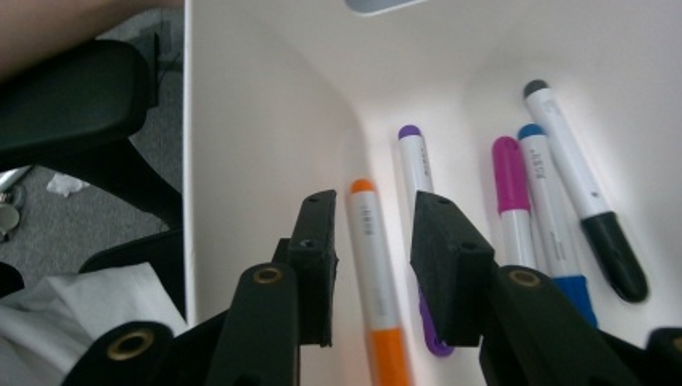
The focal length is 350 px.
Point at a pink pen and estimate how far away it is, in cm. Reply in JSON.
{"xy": [507, 158], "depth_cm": 20.0}
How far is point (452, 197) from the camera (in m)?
0.216
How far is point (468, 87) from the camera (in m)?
0.221
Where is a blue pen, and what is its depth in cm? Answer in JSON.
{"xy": [546, 193], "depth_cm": 19.1}
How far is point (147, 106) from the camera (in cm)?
27.4
